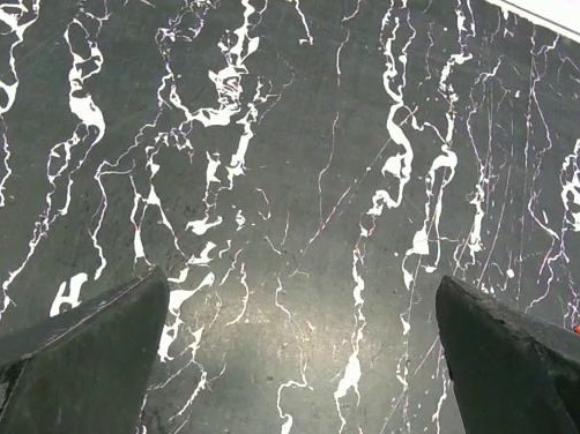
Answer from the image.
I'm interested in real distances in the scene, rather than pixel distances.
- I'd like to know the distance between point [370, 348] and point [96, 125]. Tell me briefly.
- Looks like 23.0 cm.
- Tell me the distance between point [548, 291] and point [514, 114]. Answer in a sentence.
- It comes to 15.4 cm.
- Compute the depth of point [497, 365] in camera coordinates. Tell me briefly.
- Roughly 9.7 cm from the viewpoint.
